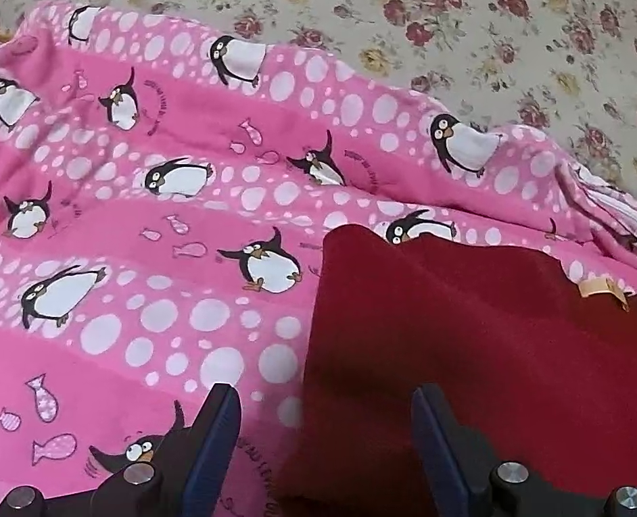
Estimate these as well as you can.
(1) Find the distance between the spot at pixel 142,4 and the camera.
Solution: ~0.332 m
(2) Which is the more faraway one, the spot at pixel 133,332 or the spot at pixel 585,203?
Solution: The spot at pixel 585,203
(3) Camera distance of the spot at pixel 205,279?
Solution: ~0.221 m
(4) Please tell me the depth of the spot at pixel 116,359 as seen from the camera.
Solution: ~0.168 m
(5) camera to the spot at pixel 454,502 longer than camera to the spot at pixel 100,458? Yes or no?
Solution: No
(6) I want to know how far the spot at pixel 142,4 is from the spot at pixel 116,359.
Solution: ~0.352 m
